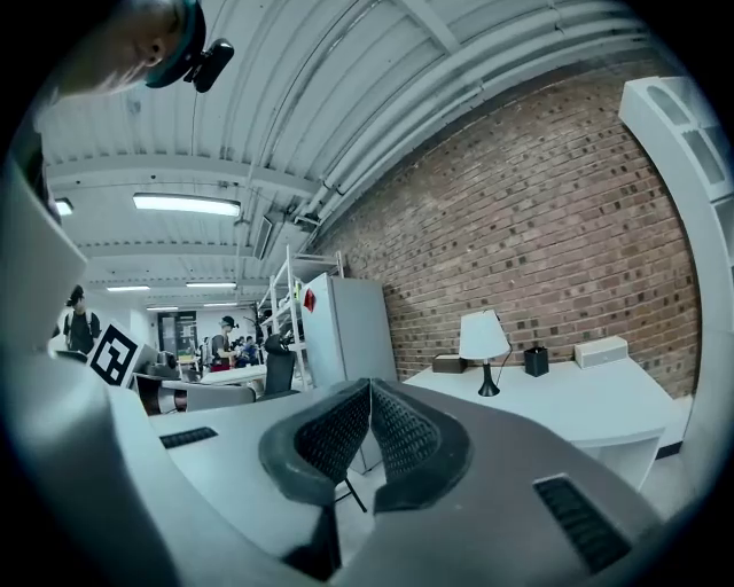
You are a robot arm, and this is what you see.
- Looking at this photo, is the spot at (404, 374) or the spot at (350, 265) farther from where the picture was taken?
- The spot at (350, 265)
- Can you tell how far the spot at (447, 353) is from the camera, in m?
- 1.13 meters
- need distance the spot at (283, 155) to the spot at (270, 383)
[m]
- 2.30 meters
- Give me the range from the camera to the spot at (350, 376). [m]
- 1.09 meters
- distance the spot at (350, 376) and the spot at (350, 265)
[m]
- 1.25 meters
